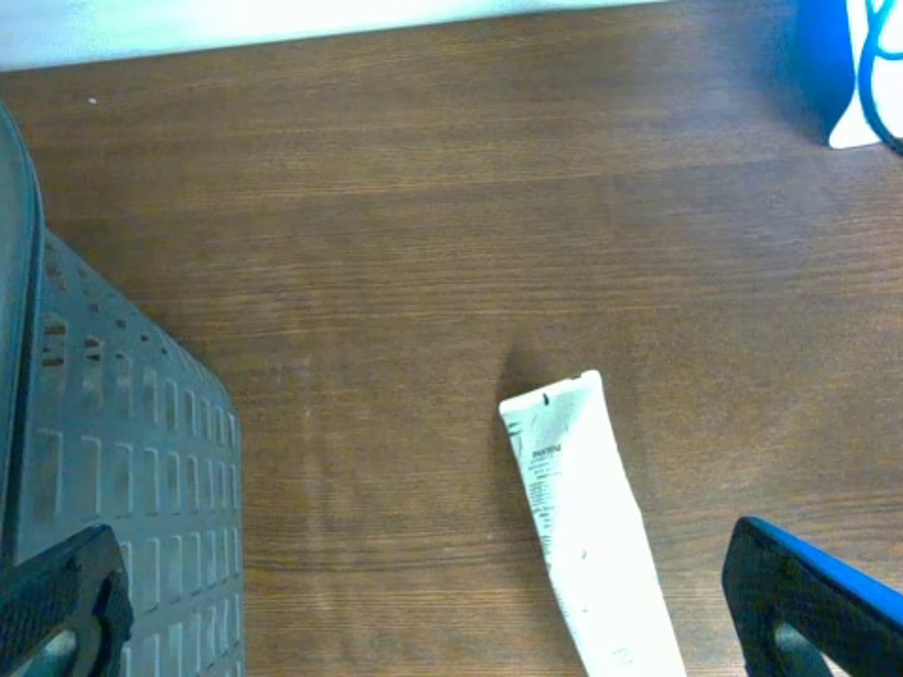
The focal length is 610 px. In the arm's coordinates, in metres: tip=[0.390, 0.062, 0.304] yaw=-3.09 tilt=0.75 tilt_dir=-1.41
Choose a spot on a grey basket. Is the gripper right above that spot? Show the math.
Grey basket: at (15, 392)
Spot straight below the gripper: (476, 527)
Error right in the picture ~ -0.103 m
Error up in the picture ~ 0.034 m
Picture right, in the arm's axes = (cos(yaw), sin(yaw)) = (cos(-3.09), sin(-3.09)) = (-0.999, -0.052)
Picture up, in the arm's axes = (-sin(yaw), cos(yaw)) = (0.052, -0.999)
Move = error right * picture right + error up * picture up = -0.103 * (-0.999, -0.052) + 0.034 * (0.052, -0.999) = (0.105, -0.029) m
Goal = tip + move = (0.390, 0.062) + (0.105, -0.029) = (0.495, 0.033) m
Length of the move = sqrt(0.105**2 + (-0.029)**2) = 0.109 m
Lined up (within 0.02 m)? 0.109 >= 0.02, so no
